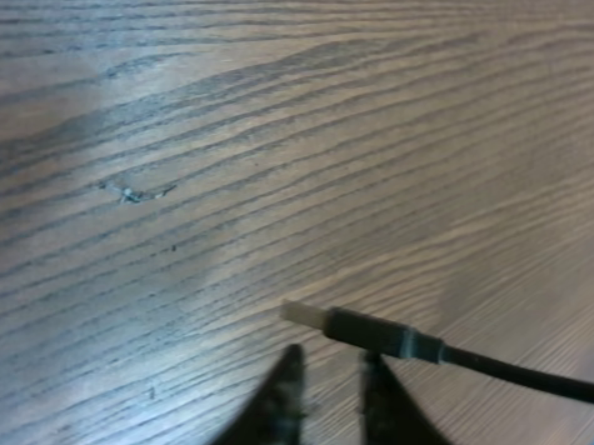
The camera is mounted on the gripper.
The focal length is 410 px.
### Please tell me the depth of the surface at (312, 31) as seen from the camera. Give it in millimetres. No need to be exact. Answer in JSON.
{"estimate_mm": 189}

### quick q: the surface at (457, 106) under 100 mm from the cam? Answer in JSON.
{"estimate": false}

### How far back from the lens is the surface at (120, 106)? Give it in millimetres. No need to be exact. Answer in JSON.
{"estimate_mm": 160}

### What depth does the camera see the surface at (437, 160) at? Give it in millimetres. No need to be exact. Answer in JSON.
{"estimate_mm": 248}

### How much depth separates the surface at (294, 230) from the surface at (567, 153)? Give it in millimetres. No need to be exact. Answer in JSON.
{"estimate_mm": 115}

